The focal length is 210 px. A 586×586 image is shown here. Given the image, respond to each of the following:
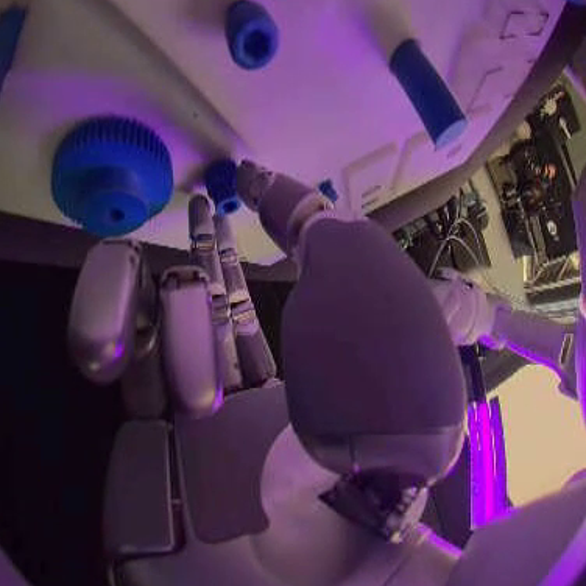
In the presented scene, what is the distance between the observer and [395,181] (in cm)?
22.6

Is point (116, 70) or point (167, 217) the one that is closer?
point (116, 70)

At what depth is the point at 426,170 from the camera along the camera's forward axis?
0.731 feet

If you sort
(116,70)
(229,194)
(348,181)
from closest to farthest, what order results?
(116,70) → (229,194) → (348,181)

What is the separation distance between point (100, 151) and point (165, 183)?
0.034 meters

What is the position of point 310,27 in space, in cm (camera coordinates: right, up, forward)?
(0.8, 7.9, 5.3)

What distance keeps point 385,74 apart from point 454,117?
5.0cm

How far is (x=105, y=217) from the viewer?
0.069 meters

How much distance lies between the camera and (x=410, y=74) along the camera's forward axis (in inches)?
2.54

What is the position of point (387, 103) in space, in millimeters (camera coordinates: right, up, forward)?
(63, 95, 105)

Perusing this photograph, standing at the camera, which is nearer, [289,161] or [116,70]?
[116,70]

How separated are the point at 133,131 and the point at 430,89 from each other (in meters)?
0.124

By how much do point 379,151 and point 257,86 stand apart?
12.5 cm

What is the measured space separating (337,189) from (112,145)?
0.189 m

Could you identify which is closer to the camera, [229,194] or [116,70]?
[116,70]

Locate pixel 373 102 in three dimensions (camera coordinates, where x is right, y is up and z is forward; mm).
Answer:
(51, 91, 101)

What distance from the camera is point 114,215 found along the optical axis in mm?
73

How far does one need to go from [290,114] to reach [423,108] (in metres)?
0.065

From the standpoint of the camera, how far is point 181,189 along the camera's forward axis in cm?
11.0

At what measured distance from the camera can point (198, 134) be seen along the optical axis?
0.082 m

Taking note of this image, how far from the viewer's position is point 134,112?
0.055 metres

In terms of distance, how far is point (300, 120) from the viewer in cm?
9.9

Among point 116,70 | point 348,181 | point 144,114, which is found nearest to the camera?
point 116,70
